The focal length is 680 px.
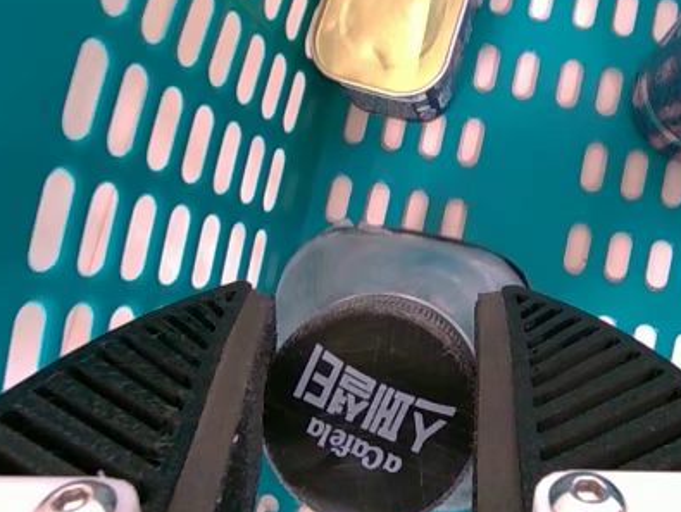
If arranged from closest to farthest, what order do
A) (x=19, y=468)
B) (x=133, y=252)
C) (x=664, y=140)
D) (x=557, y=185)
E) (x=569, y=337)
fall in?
(x=19, y=468) → (x=569, y=337) → (x=133, y=252) → (x=664, y=140) → (x=557, y=185)

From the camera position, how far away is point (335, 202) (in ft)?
1.00

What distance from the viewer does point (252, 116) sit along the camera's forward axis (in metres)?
0.25

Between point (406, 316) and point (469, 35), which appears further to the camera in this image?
point (469, 35)

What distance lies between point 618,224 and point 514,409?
21.9 cm

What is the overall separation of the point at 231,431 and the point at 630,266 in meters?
0.24

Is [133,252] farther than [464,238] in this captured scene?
No

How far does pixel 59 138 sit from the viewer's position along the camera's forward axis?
170 mm

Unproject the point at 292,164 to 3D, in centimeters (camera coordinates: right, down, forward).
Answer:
(-2.0, -3.8, 28.7)

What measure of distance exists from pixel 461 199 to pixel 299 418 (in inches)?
7.74

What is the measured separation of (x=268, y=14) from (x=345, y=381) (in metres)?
0.17

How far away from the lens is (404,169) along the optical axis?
0.30 m

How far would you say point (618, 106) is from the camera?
0.28 metres

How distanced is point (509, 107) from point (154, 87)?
0.16 metres

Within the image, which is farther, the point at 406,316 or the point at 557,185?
the point at 557,185

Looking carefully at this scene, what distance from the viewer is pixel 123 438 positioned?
8.8 centimetres

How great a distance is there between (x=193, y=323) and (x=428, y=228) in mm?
195

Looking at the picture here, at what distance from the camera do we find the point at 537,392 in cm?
9.3

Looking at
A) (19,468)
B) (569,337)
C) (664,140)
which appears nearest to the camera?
(19,468)

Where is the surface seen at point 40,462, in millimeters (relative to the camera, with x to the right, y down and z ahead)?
(-35, 24, 84)

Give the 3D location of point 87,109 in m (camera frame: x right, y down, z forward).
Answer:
(-0.063, -0.037, 0.177)

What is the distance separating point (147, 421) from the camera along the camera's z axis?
0.09 meters

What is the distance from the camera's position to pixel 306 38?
0.28 metres
